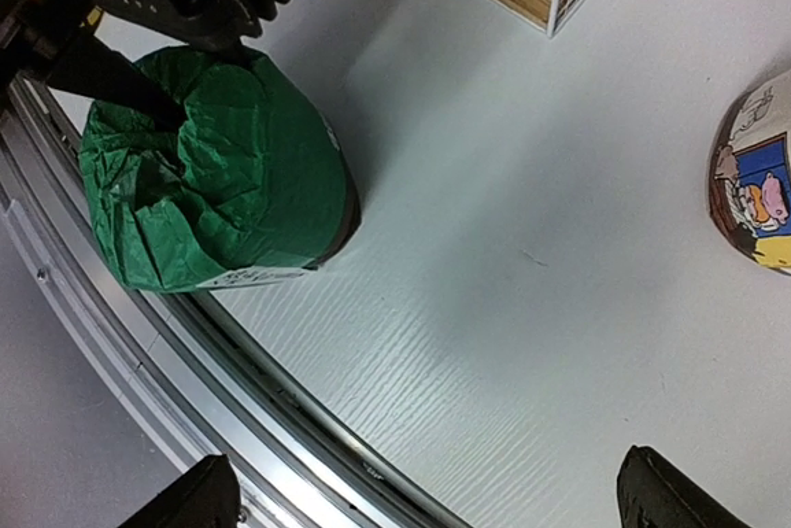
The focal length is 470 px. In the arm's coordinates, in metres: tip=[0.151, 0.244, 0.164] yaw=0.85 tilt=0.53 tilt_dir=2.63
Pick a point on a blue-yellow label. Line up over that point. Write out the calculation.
Blue-yellow label: pixel (788, 163)
Where the gripper would land: (464, 355)
Offset right in the picture ~ 0.151 m
Offset up in the picture ~ 0.089 m
Picture right, in the arm's axes = (cos(yaw), sin(yaw)) = (cos(0.85), sin(0.85)) = (0.660, 0.751)
Picture up, in the arm's axes = (-sin(yaw), cos(yaw)) = (-0.751, 0.660)
Move = offset right * picture right + offset up * picture up = 0.151 * (0.660, 0.751) + 0.089 * (-0.751, 0.660) = (0.033, 0.172) m
New position = tip + move = (0.151, 0.244) + (0.033, 0.172) = (0.184, 0.416) m
Length of the move = sqrt(0.033**2 + 0.172**2) = 0.175 m
Already lined up (within 0.02 m)? 0.175 >= 0.02, so no
